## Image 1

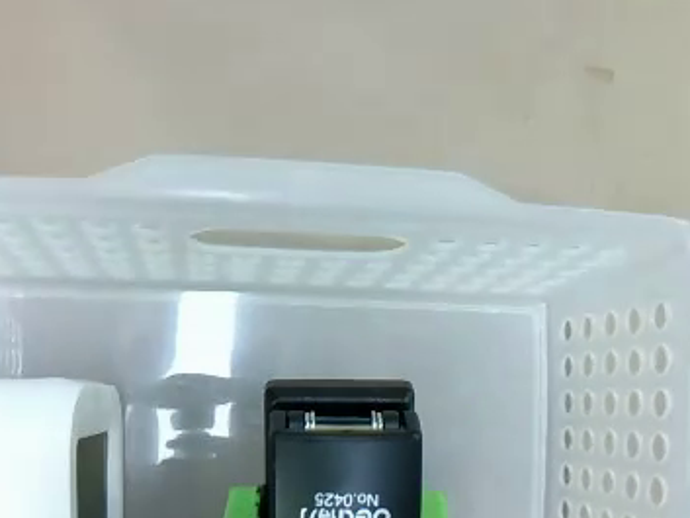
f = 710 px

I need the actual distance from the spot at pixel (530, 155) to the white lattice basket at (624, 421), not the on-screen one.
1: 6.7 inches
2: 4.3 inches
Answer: 2
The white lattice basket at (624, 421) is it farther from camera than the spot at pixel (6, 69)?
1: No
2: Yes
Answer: 1
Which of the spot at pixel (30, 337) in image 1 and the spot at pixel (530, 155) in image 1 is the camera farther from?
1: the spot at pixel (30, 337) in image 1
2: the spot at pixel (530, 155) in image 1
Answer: 2
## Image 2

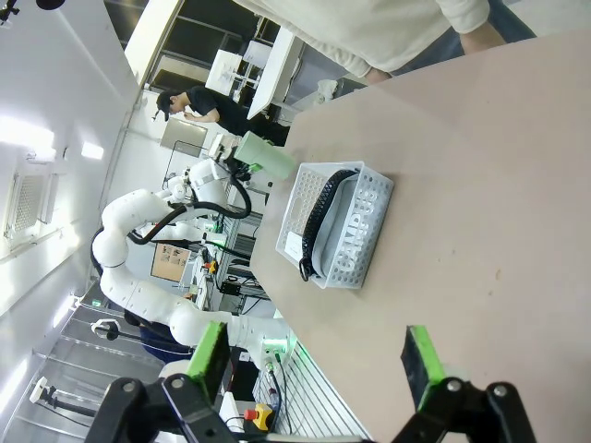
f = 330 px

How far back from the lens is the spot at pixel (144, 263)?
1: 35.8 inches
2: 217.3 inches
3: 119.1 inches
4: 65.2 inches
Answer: 2
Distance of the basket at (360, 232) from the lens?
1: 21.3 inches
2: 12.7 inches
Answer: 1
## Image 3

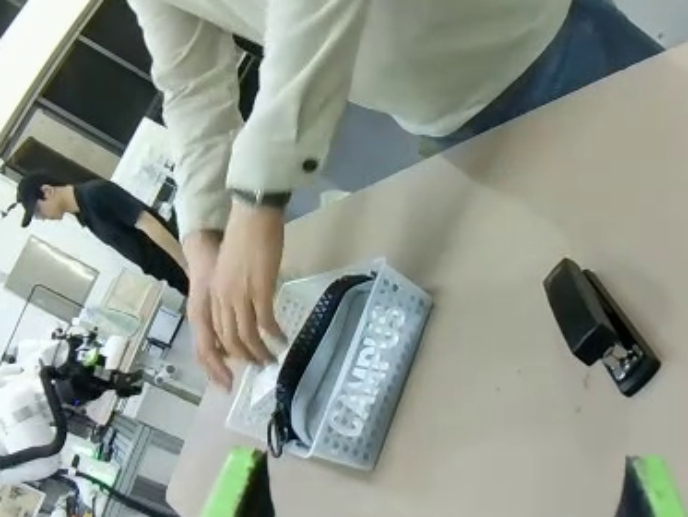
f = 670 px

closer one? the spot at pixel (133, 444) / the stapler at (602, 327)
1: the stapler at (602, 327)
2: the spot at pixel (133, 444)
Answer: 1
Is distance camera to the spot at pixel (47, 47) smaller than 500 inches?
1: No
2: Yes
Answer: 2
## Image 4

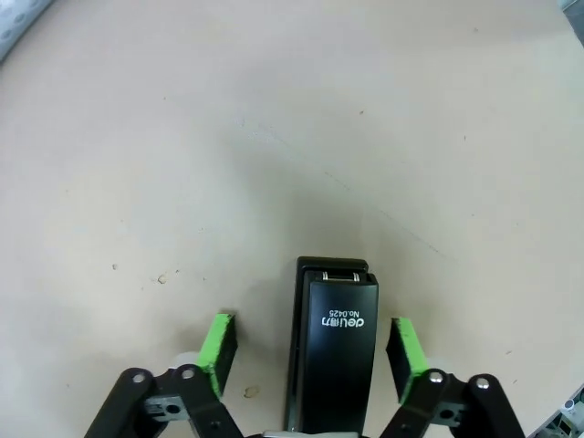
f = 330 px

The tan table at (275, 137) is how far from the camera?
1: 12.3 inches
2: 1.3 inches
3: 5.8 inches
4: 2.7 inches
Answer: 3
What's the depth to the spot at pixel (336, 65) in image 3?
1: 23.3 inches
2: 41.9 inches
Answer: 1
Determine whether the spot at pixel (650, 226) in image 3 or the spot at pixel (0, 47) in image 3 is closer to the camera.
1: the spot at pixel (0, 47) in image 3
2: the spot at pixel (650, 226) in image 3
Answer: 2
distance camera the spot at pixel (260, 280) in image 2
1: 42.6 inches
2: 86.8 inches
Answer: 1
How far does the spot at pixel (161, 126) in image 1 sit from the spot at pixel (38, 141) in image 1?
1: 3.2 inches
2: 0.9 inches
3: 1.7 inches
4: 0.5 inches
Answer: 3
